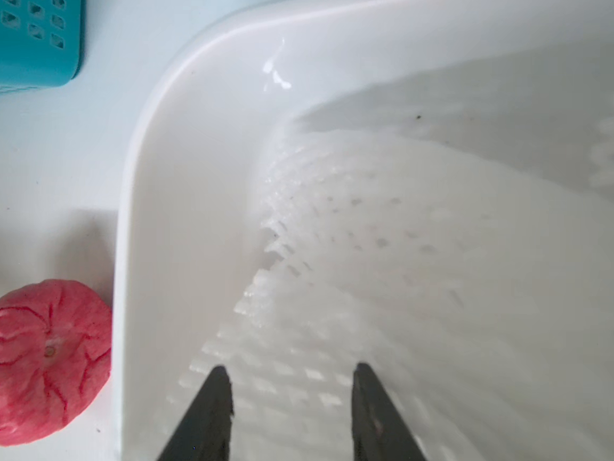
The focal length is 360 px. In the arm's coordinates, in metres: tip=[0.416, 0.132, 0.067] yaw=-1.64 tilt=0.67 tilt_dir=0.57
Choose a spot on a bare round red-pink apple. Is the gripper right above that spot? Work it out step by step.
Bare round red-pink apple: pixel (32, 359)
Spot straight below the gripper: (341, 329)
Error right in the picture ≈ -0.147 m
Error up in the picture ≈ -0.025 m
Picture right, in the arm's axes = (cos(yaw), sin(yaw)) = (cos(-1.64), sin(-1.64)) = (-0.069, -0.998)
Picture up, in the arm's axes = (-sin(yaw), cos(yaw)) = (0.998, -0.069)
Move = error right * picture right + error up * picture up = -0.147 * (-0.069, -0.998) + (-0.025) * (0.998, -0.069) = (-0.015, 0.148) m
Goal = tip + move = (0.416, 0.132) + (-0.015, 0.148) = (0.401, 0.280) m
Distance to move = sqrt((-0.015)^2 + 0.148^2) = 0.149 m
Lined up (within 0.02 m)? 0.149 >= 0.02, so no
